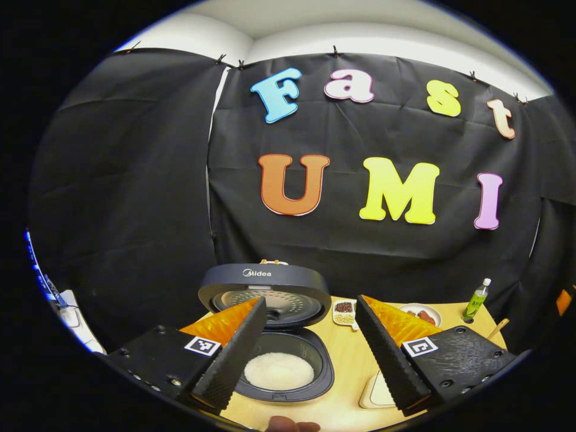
<question>Find the depth of the small divided dish at (344, 311).</question>
<answer>22.1 inches.</answer>
<question>the spot at (188, 332) further than 7 inches from cam</question>
<answer>No.</answer>
<question>Let me know the depth of the spot at (291, 321).</question>
<answer>13.4 inches.</answer>
<question>I want to know how far the spot at (361, 288) is from the camera.</question>
<answer>29.8 inches.</answer>
<question>Looking at this photo, would you say the spot at (323, 224) is nearer to the camera than the spot at (244, 256)?</question>
<answer>Yes.</answer>
<question>I want to know how far the spot at (467, 138) is from the camera.</question>
<answer>19.7 inches.</answer>
<question>Give the depth of the spot at (469, 286) relative to the camera.</question>
<answer>21.8 inches.</answer>
